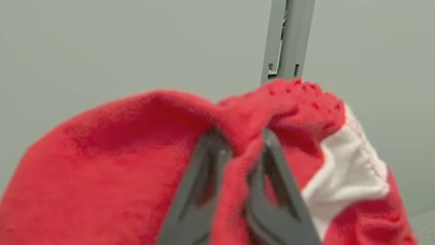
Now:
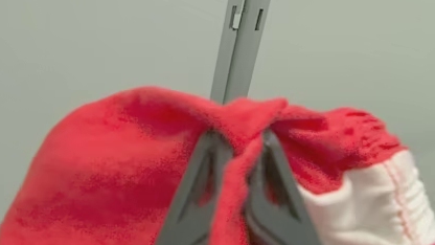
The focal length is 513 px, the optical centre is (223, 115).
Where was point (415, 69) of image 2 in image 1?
out of view
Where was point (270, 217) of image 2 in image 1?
on the gripper
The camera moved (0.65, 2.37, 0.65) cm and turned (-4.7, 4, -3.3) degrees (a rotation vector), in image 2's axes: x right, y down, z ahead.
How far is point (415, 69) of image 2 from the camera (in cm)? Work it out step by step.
Same point in image 1: out of view, so can't triangulate
Depth by eye ≈ 113.9 cm
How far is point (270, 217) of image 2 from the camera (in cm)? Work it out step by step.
Same point in image 1: it moves with the camera, so can't triangulate
Depth by eye ≈ 8.0 cm
